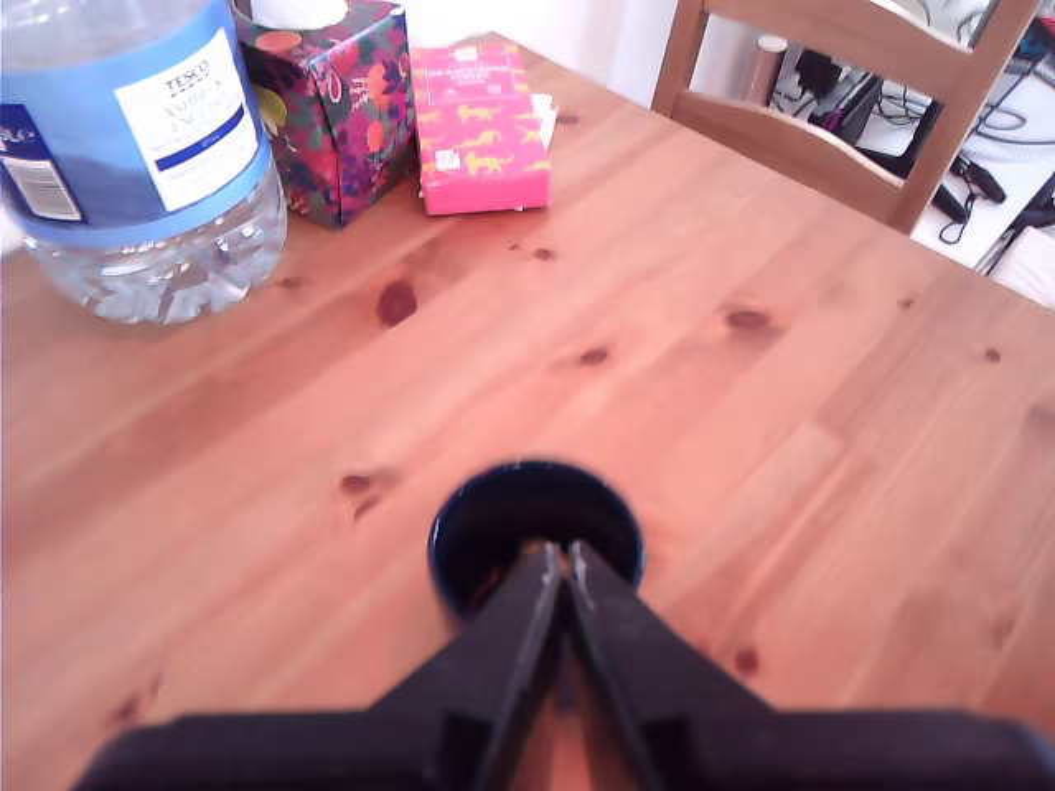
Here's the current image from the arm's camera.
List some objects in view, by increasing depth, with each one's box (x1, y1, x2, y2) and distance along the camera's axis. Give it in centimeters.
- dark blue cup: [429, 460, 645, 618], 32.8 cm
- large plastic water bottle: [0, 0, 287, 323], 37.9 cm
- floral tissue box: [234, 0, 417, 229], 46.9 cm
- pink box: [410, 44, 551, 214], 54.3 cm
- wooden chair: [653, 0, 1039, 234], 71.7 cm

